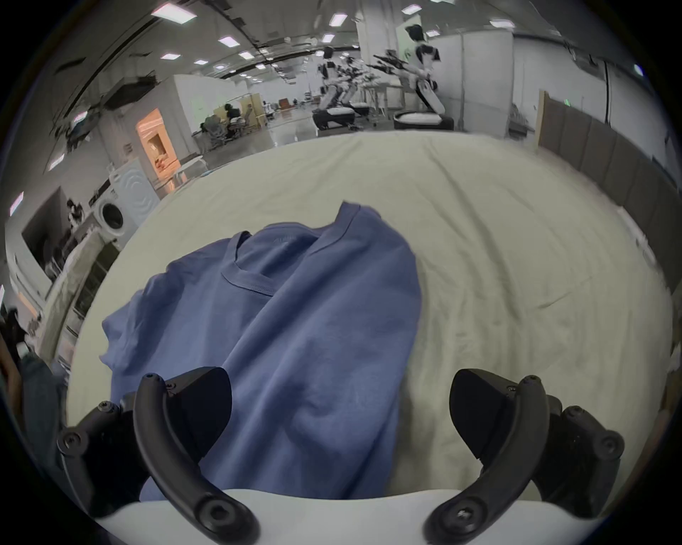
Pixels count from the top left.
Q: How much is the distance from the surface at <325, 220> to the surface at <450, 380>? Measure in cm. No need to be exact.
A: about 23cm
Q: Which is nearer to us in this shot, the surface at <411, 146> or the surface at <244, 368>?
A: the surface at <244, 368>
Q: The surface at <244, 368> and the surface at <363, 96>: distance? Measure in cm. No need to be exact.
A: about 567cm
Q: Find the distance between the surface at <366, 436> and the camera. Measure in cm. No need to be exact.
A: about 9cm
